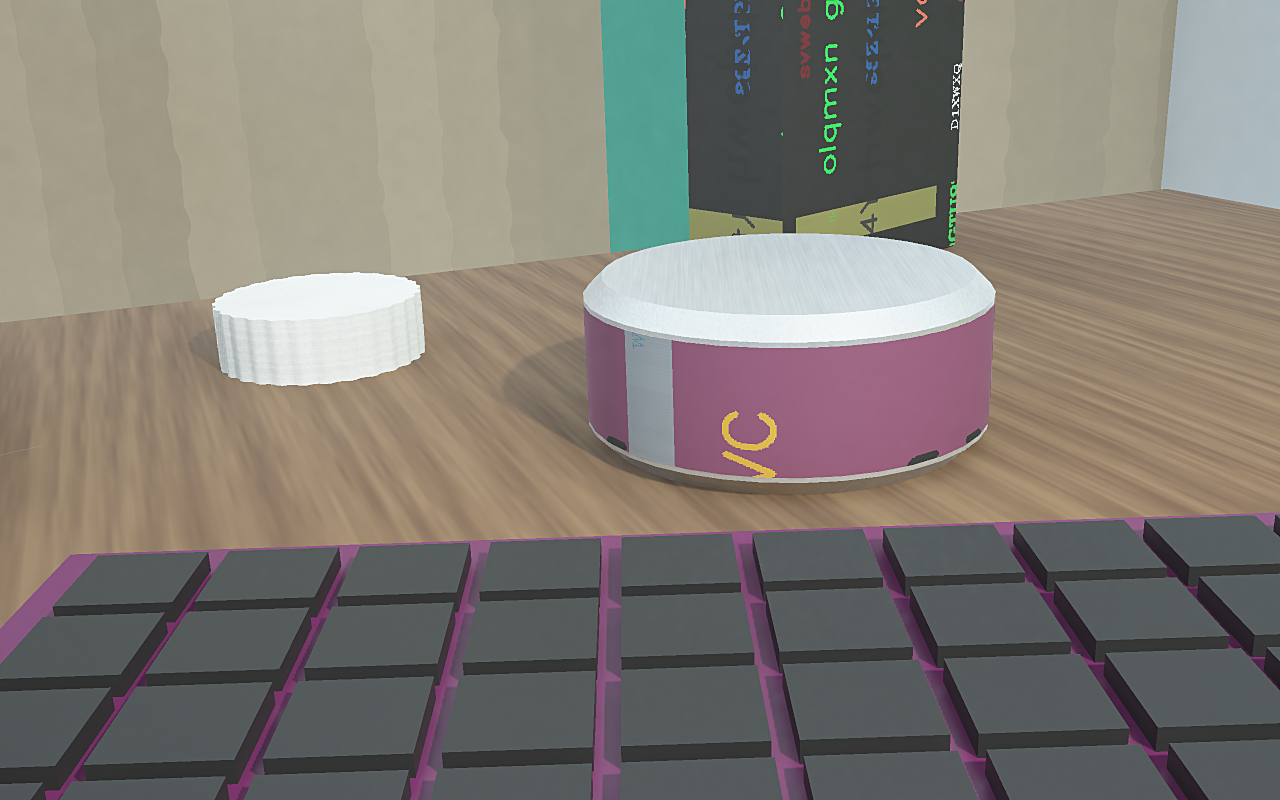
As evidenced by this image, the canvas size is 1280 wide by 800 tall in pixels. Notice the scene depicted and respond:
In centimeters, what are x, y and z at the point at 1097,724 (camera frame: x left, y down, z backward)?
(-4.9, 3.5, -14.0)

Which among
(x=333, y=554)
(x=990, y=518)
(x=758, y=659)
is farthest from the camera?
(x=990, y=518)

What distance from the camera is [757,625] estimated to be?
170 millimetres

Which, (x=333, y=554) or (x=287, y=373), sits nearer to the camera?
(x=333, y=554)

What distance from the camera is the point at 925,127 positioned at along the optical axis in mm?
431

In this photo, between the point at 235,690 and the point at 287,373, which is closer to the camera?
the point at 235,690

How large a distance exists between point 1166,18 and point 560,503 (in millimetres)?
4158

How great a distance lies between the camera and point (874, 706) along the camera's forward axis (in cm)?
14.5

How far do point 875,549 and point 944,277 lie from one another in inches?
3.48

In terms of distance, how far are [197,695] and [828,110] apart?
292 mm

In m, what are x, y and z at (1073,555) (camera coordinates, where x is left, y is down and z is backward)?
(-0.059, 0.021, -0.180)

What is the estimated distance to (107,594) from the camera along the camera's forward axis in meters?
0.18

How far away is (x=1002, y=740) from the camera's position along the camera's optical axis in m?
0.14

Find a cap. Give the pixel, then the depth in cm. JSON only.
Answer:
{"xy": [319, 328], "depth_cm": 32.2}

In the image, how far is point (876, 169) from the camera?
16.41 inches

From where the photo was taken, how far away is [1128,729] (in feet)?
0.46

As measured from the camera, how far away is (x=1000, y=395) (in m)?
0.30
